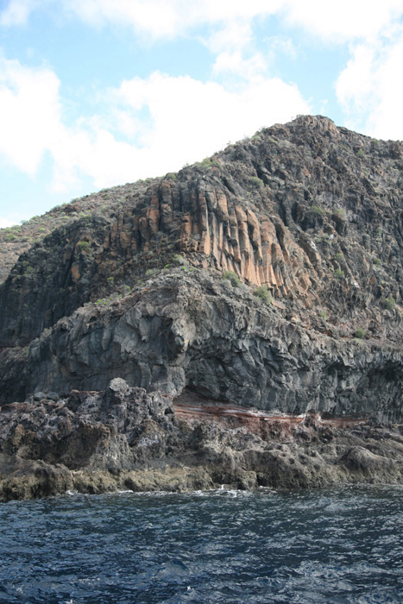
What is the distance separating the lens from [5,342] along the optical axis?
55.4 meters

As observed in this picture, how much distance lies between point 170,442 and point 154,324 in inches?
334

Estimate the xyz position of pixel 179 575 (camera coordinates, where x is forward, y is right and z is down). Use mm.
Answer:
(13344, -557, 7072)

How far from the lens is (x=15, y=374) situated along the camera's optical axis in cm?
4691

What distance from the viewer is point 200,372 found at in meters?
36.3

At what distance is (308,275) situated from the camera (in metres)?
49.8

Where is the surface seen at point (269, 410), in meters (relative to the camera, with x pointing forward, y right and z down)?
(37.88, 4.99, 7.93)

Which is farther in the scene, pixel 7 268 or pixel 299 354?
pixel 7 268

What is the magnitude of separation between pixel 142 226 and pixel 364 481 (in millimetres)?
29090

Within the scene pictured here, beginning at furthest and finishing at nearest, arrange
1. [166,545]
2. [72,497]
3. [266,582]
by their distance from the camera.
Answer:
[72,497]
[166,545]
[266,582]

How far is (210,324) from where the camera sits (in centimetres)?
3519

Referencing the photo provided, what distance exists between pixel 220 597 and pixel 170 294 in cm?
2492

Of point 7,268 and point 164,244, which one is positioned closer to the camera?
point 164,244

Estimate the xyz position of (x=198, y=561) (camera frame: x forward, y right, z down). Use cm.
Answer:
(1452, -7, 728)

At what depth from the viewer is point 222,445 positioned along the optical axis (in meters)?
30.3

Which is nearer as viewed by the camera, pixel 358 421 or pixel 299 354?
pixel 299 354

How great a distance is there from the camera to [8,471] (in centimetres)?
2559

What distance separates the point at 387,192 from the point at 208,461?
54.9m

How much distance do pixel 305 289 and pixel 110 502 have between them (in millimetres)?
31610

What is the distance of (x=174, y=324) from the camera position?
110ft

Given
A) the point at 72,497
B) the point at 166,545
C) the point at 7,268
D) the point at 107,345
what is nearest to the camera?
the point at 166,545

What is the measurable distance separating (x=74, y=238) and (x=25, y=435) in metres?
33.5

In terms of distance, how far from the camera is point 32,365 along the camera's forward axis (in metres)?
42.3
